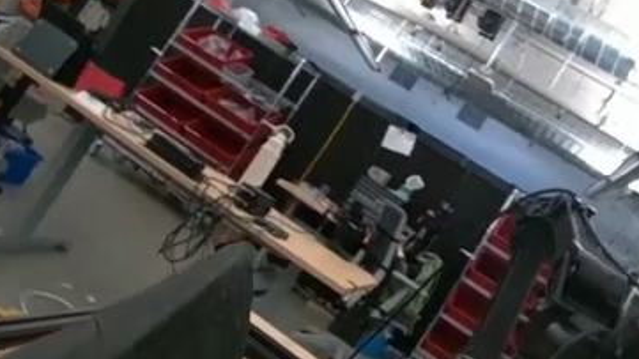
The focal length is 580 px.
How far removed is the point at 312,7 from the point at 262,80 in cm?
78.1

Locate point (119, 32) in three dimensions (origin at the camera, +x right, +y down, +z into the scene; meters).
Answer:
(-1.597, -1.196, 4.929)

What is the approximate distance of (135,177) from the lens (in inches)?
184.88

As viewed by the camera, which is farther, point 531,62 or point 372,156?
point 372,156

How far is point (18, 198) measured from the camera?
9.912 feet

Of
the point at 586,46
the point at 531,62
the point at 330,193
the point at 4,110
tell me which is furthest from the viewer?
the point at 330,193

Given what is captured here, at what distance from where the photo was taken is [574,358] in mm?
527

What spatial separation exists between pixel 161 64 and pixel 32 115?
189.6 cm

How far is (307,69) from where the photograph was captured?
4788mm

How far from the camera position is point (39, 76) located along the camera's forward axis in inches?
91.00

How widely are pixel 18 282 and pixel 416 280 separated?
2133 mm

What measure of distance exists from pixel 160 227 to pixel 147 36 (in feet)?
5.697

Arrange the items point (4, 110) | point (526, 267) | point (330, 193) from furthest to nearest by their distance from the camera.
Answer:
point (330, 193) → point (4, 110) → point (526, 267)

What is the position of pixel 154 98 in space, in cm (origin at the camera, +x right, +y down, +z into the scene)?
(-124.0, -62.8, 464.1)

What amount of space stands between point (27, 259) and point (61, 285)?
19.5cm

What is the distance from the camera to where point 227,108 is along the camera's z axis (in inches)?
176.75

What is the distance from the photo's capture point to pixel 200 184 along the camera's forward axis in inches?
83.32

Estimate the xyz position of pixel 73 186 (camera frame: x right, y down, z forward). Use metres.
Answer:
(-1.491, 0.043, 3.791)

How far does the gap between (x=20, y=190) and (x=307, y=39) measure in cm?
265.9

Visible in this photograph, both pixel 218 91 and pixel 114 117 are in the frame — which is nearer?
pixel 114 117

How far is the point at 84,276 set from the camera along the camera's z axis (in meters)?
2.747

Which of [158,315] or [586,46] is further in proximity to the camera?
[586,46]

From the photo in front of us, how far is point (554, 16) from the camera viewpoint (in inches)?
133.59
